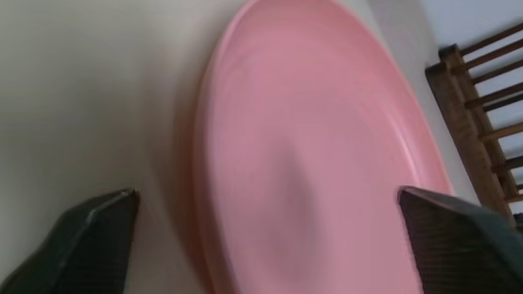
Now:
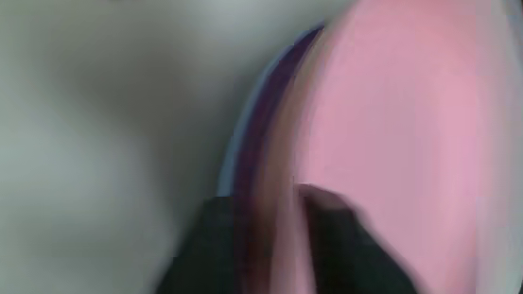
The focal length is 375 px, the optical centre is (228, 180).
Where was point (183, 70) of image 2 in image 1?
out of view
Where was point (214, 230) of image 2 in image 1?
on the gripper
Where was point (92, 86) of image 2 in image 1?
out of view
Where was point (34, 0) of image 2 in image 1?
out of view
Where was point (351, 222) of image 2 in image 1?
on the gripper
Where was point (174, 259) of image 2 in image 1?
on the gripper
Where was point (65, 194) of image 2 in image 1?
out of view
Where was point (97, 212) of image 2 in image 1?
out of view
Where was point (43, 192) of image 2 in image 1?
out of view
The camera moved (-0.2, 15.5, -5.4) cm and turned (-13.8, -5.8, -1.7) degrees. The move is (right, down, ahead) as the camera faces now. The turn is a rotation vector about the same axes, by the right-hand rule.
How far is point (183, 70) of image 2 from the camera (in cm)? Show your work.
Match in image 1: out of view, so can't triangulate
Estimated depth: about 14.7 cm
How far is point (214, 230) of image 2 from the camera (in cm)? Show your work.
Match in image 1: it moves with the camera, so can't triangulate
Estimated depth: about 7.7 cm
